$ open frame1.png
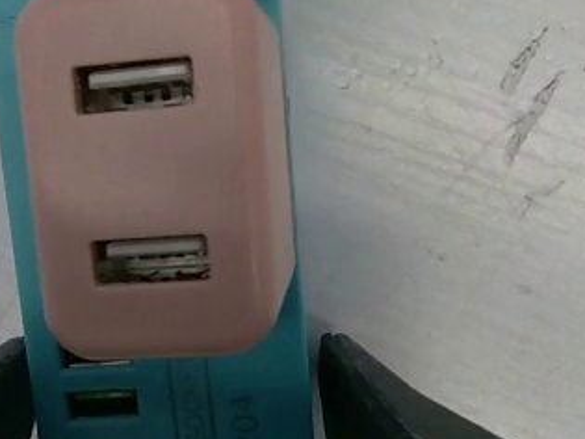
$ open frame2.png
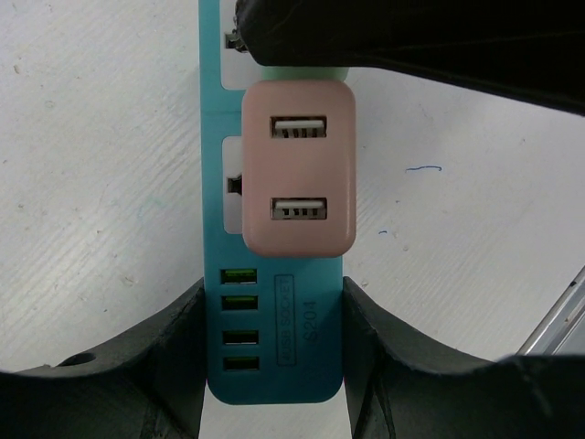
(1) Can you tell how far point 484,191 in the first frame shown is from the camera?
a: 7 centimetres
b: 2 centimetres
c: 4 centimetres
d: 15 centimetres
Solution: d
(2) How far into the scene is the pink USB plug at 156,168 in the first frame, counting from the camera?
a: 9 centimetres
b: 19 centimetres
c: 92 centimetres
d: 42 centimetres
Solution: a
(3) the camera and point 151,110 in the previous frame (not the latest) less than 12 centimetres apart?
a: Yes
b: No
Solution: a
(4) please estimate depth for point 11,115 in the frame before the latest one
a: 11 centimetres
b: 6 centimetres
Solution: a
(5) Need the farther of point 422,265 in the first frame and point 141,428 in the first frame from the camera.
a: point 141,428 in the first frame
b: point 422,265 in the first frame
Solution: b
